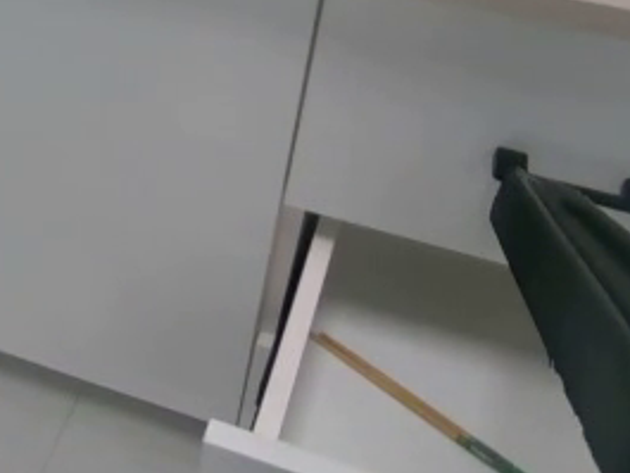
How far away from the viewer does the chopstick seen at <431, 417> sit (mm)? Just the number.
727
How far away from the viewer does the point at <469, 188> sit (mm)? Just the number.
563
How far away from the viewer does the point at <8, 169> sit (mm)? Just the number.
645
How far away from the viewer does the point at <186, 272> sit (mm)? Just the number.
702
